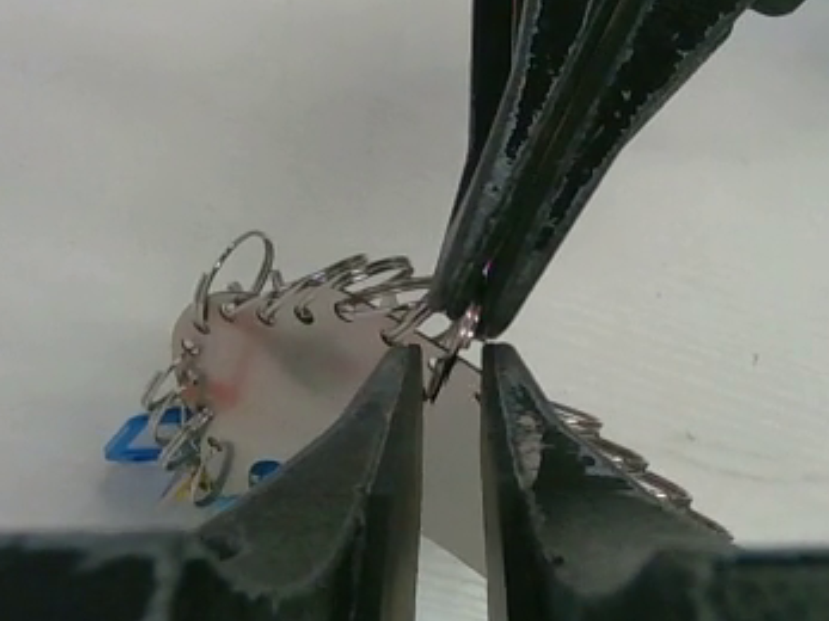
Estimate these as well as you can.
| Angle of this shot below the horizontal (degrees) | 61 |
